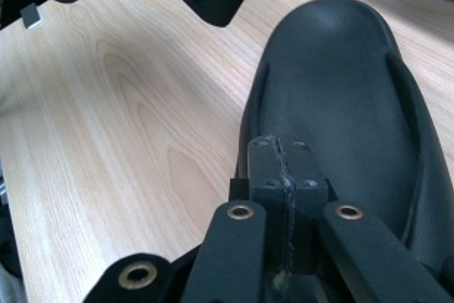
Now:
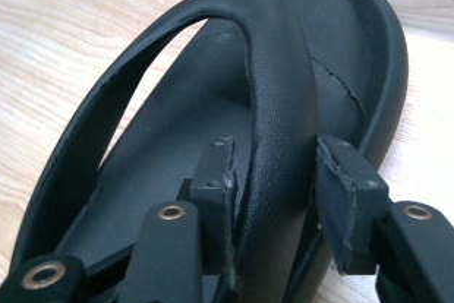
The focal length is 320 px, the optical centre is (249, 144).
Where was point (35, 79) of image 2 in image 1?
[224, 62]
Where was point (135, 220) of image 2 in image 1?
hidden
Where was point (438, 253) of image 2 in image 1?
on the gripper
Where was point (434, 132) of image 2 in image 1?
out of view
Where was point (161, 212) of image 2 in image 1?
on the gripper
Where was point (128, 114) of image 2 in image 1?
hidden
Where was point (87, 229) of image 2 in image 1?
hidden
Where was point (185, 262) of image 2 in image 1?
on the gripper
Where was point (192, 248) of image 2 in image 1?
on the gripper
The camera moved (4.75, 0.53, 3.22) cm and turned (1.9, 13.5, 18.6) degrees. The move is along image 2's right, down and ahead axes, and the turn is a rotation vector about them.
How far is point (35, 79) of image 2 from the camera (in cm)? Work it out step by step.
In image 1: (224, 62)
Lens distortion: small
With the camera's turn undone = (224, 62) rotated by (-1.9, -13.5, -18.6) degrees = (122, 94)
Parallax in x = 122 − 35 = 87 px
Pixels from centre = 122 − 249 = -127 px
Depth = (focal length × move right − pixels from centre × move ahead) ÷ parallax = (320 × 4.75 − (-127) × 3.22) ÷ 87 = (1520 − (-408.94)) ÷ 87 = 1928.94 ÷ 87 = 22.2 cm
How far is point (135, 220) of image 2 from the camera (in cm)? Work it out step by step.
In image 1: hidden, so can't triangulate
Depth ≈ 15.0 cm
